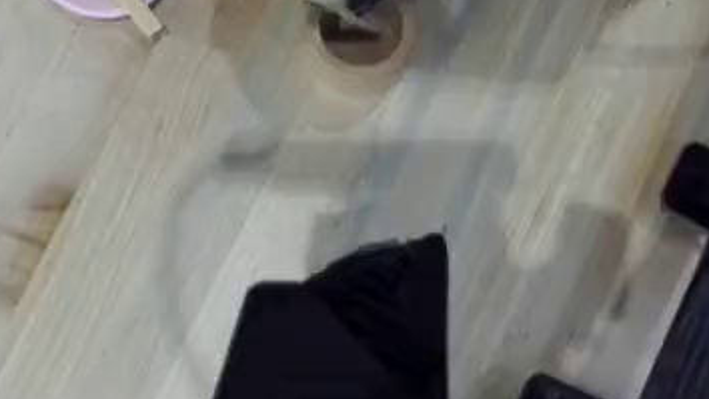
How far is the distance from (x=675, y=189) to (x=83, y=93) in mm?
360

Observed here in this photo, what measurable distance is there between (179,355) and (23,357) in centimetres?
8.3

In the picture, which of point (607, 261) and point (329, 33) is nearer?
point (329, 33)

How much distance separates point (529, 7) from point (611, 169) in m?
0.12

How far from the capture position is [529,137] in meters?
0.45

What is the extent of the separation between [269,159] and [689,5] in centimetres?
28.6

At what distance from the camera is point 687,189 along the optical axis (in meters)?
0.44

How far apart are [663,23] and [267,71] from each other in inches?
9.94

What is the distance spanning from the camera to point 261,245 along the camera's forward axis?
0.44m

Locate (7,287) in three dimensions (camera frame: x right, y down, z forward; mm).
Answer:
(-191, 49, 435)

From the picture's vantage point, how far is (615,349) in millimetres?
443

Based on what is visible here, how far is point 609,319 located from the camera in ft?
1.45

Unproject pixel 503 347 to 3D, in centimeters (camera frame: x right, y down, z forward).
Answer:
(9.2, 9.1, 44.0)

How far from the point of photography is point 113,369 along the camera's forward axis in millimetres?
434

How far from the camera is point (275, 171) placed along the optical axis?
44.0 cm

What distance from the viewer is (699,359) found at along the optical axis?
3.783 ft

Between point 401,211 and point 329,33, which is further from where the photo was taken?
point 401,211

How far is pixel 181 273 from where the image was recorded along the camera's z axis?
0.44m

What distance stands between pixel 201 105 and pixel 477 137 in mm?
165

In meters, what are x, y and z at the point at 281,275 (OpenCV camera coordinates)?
(-0.042, 0.045, 0.439)
